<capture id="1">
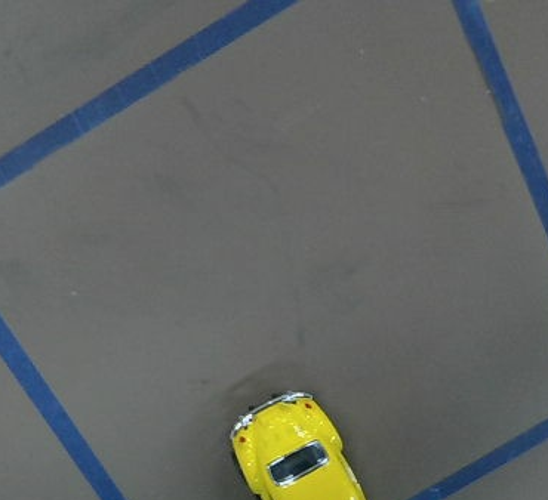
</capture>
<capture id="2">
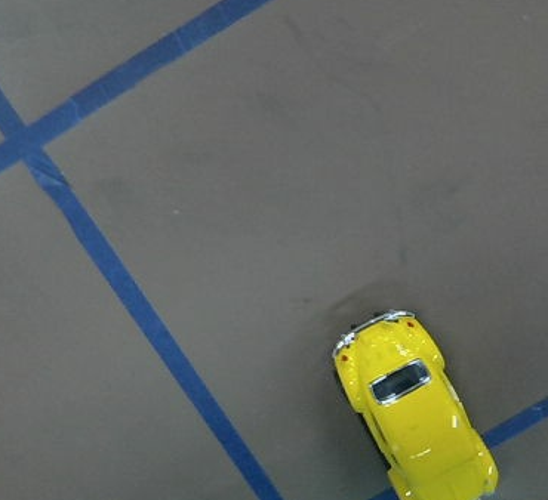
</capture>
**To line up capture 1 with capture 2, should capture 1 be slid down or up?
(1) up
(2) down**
1

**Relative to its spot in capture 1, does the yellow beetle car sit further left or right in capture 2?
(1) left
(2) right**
2

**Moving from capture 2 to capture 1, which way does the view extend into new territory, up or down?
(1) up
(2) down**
1

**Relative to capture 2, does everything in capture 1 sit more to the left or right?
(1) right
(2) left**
2

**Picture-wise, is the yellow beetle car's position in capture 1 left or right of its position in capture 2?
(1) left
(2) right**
1

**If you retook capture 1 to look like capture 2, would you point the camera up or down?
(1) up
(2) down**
2

